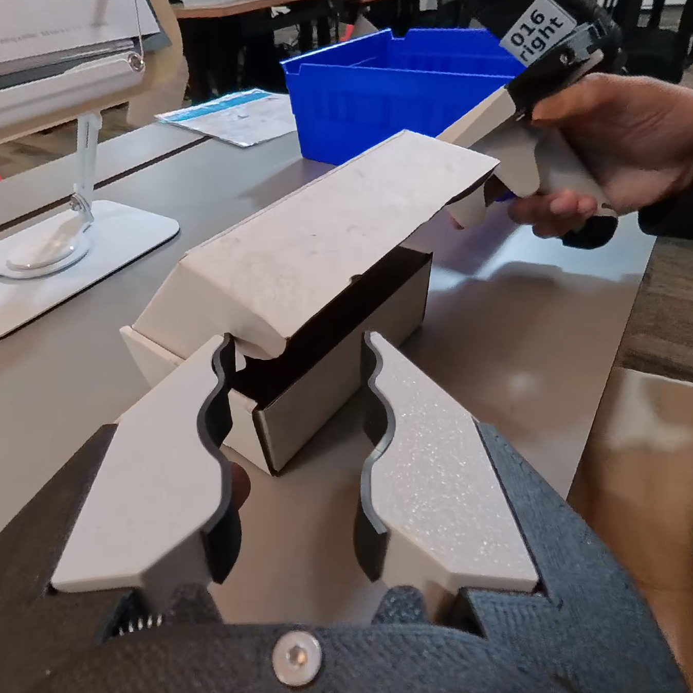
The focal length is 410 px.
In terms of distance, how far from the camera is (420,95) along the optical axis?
0.411 metres

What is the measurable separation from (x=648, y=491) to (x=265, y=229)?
11.37 inches

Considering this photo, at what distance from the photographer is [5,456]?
21.4 cm

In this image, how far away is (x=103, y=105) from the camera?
0.310 metres

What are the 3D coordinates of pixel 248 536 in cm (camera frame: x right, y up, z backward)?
(-4.7, -8.9, -18.3)

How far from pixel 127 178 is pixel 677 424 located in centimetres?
63.4

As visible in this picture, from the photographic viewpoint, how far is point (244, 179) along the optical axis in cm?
51.1

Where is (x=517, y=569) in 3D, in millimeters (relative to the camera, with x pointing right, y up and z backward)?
(26, -35, -65)

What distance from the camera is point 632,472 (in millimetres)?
293

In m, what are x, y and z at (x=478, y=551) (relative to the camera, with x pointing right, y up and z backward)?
(0.021, -0.033, -0.067)

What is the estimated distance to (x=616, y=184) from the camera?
0.303m

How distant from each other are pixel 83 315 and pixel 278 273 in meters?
0.253

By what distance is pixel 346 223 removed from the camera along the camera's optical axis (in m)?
0.170

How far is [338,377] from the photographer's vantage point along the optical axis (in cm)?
21.4

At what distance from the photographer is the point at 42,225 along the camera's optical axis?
0.429 meters
